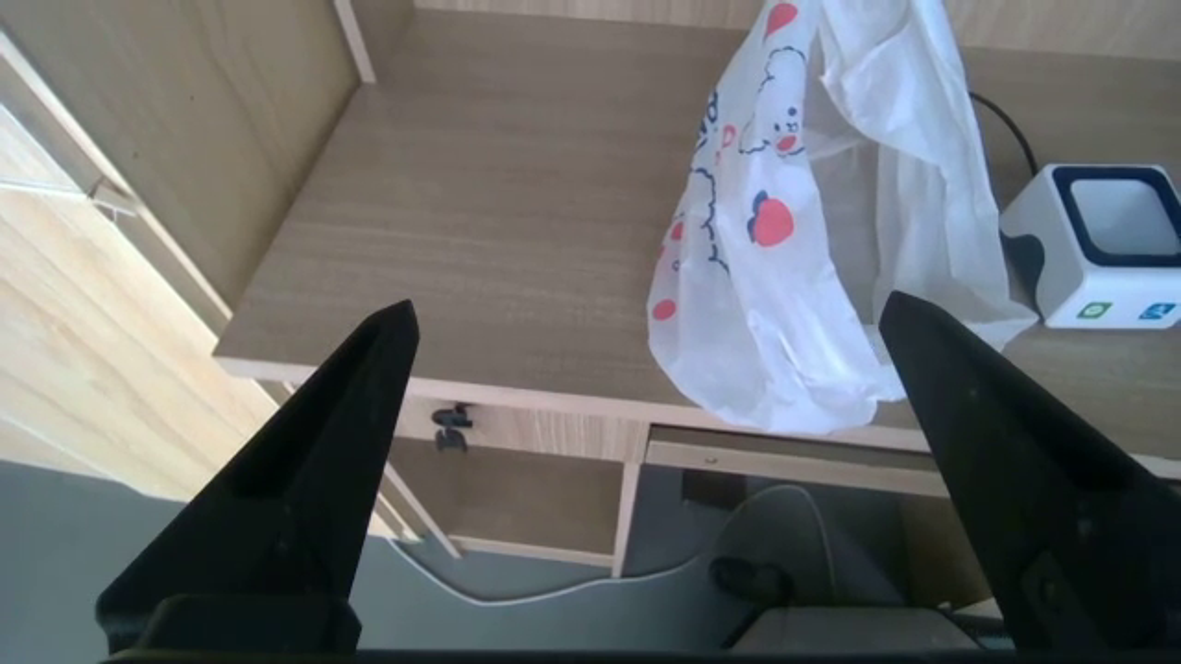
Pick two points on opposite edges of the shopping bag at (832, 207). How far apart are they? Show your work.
True span ≈ 24.4 cm
Edge pixels: (658, 257), (987, 164)
Apparent span = sqrt((987 - 658)^2 + (257 - 164)^2) = 342 px
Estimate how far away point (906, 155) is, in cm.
46.5
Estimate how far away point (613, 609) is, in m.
1.009
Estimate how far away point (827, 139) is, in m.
0.551
